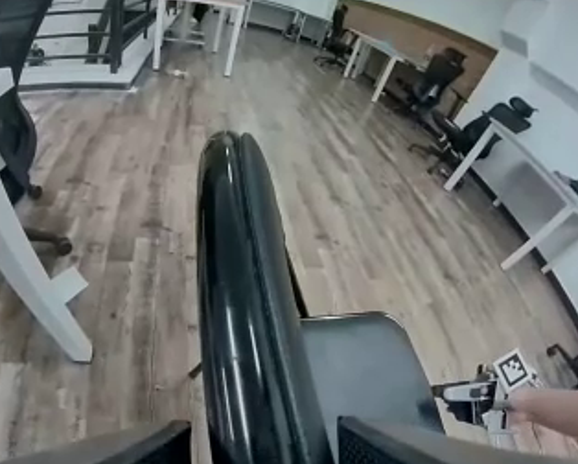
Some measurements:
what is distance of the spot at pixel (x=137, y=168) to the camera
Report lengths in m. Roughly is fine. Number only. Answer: 1.34
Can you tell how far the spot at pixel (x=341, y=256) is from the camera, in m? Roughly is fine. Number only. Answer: 1.34
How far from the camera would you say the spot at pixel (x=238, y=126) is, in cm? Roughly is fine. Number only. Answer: 200
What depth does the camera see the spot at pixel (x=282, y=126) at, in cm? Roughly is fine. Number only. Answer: 223
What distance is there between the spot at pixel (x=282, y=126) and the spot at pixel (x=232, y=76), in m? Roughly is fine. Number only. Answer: 1.20
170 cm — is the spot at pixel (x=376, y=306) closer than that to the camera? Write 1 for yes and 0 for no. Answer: 1
